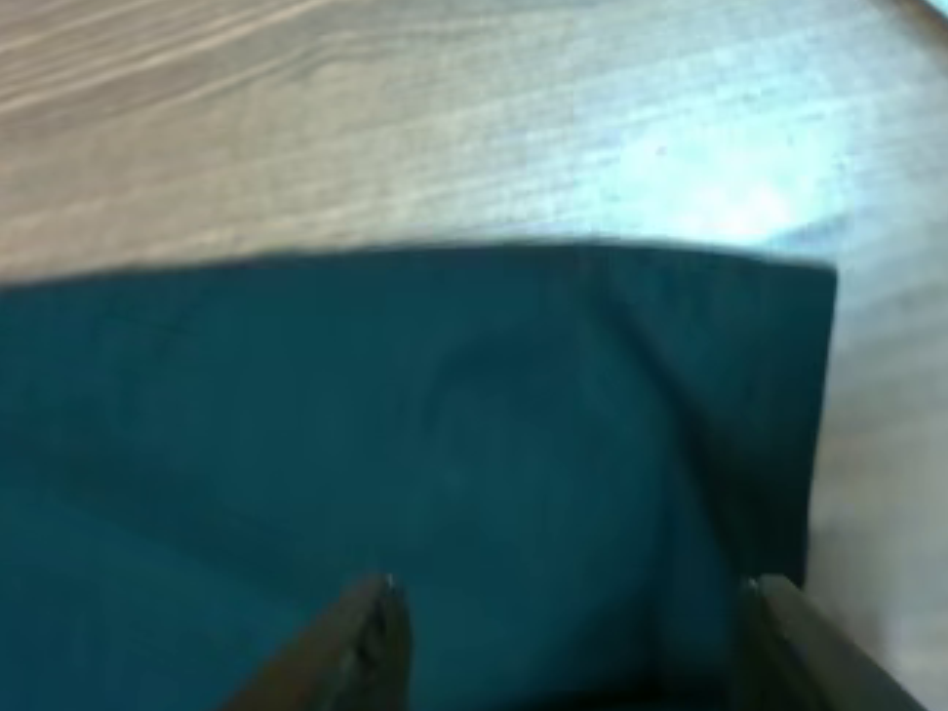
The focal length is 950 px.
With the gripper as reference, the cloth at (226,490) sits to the left.
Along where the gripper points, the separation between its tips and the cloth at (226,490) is 18 centimeters.
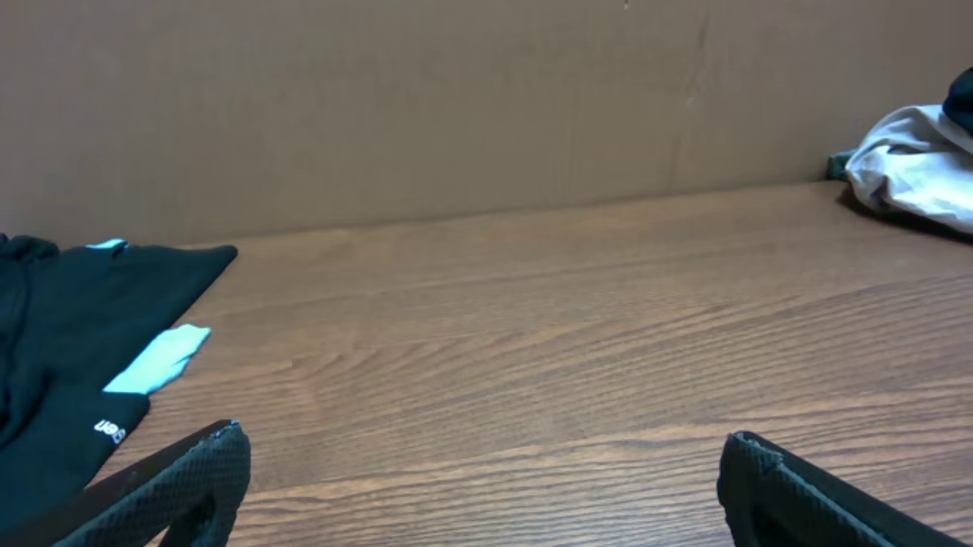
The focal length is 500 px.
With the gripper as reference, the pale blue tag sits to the left.
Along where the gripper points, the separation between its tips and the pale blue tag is 25 centimeters.
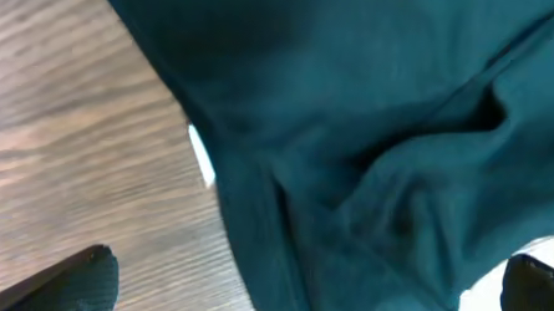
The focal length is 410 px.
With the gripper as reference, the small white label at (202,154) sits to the left.
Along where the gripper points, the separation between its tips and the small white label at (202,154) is 8 centimeters.
